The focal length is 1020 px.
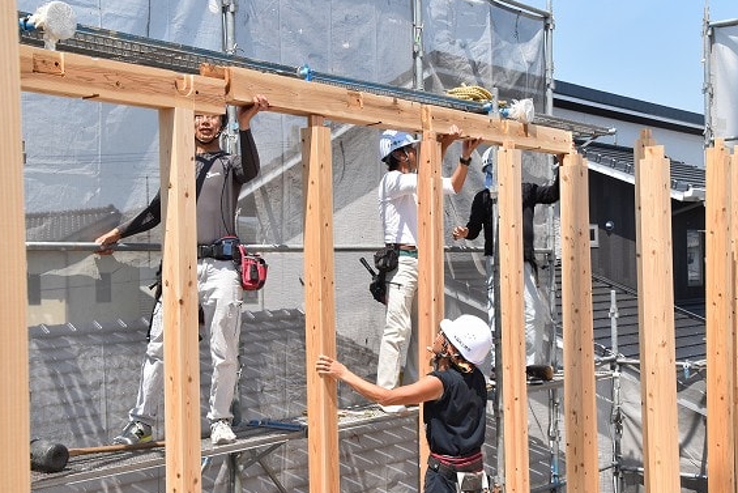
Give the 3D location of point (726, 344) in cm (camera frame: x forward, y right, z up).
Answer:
(642, 226, -62)

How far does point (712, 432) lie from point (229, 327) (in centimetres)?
323

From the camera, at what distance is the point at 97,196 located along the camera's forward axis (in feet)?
18.1

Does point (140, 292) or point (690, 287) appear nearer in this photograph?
point (140, 292)

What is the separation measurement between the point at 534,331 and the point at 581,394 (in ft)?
5.89

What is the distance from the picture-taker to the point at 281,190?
6670 mm

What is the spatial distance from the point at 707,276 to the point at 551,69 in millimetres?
3651

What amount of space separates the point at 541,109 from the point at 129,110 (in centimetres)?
487

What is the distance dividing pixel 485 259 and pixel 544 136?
2758 mm

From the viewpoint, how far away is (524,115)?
5.89m

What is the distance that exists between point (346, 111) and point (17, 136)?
3.72 m

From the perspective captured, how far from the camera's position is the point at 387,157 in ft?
20.5

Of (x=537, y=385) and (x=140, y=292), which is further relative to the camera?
(x=537, y=385)

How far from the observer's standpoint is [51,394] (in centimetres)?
524

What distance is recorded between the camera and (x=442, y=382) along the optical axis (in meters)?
5.01

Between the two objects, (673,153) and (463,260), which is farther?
(673,153)

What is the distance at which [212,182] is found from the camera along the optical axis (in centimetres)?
499

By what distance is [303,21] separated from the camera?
688 centimetres

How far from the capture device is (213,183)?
4.99 metres

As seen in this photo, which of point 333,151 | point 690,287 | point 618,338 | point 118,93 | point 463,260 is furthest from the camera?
point 690,287

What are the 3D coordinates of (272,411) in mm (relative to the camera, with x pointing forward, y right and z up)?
(6558, -623, -1061)

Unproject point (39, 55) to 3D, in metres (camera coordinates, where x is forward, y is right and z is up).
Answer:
(3.47, -1.12, 0.65)

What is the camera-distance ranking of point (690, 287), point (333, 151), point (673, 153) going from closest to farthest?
point (333, 151), point (690, 287), point (673, 153)
